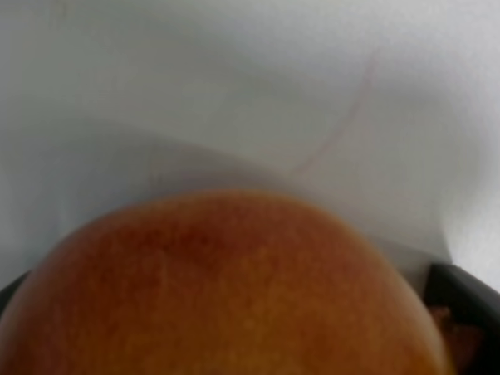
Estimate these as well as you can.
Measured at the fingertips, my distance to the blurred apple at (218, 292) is 4.3 centimetres.
